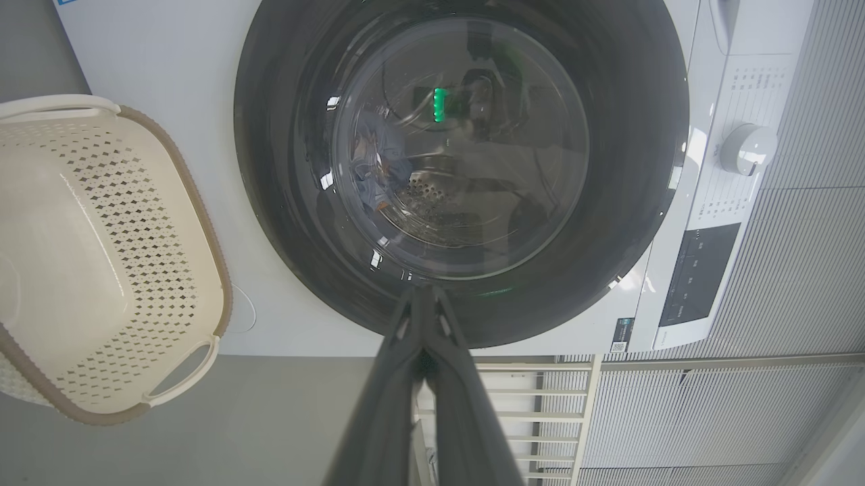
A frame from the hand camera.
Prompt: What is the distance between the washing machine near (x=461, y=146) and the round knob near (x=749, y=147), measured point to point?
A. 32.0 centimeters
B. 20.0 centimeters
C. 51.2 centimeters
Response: A

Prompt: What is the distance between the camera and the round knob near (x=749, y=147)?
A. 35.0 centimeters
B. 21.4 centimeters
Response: A

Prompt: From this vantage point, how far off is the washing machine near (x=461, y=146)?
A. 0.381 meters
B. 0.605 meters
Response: A

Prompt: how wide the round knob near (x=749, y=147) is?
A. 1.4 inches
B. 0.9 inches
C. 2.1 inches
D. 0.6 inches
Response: C

